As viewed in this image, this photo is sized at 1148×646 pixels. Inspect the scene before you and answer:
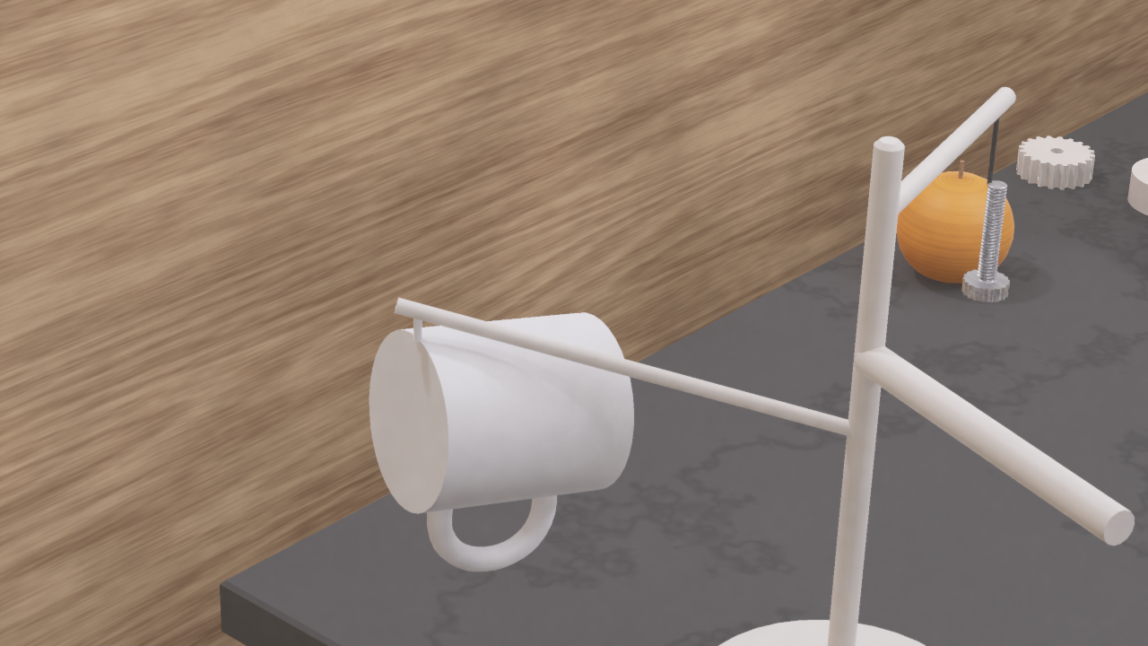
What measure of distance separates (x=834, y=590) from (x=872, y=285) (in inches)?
5.38

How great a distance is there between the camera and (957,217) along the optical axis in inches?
53.72

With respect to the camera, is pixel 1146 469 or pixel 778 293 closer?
pixel 1146 469

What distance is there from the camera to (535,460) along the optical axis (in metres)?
0.955

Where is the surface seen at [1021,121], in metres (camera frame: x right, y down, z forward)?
(0.346, -0.155, 1.939)

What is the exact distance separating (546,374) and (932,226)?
0.467m

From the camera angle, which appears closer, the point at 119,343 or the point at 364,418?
the point at 119,343

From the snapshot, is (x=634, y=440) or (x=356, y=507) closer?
(x=634, y=440)

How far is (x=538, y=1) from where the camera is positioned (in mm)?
1441

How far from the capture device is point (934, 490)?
1.201 meters

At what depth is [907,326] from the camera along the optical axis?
135.3cm

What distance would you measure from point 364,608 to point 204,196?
0.935 ft

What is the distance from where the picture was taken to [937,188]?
4.516 ft

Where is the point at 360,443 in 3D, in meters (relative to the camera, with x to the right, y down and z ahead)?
(-0.123, 0.070, 1.449)

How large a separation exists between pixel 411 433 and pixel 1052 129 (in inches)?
44.46

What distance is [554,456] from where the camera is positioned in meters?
0.958

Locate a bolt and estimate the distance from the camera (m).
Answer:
(987,274), 1.032 m

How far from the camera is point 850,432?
96.1 cm
